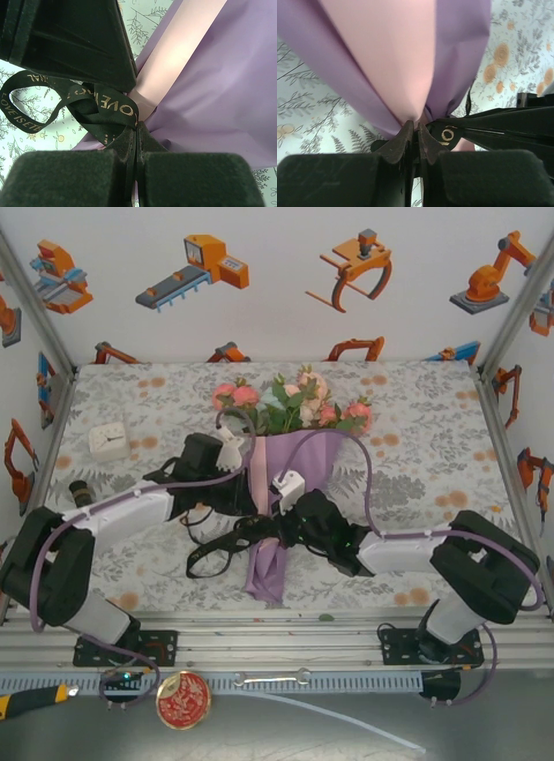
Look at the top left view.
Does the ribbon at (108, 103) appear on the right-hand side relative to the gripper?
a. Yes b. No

b

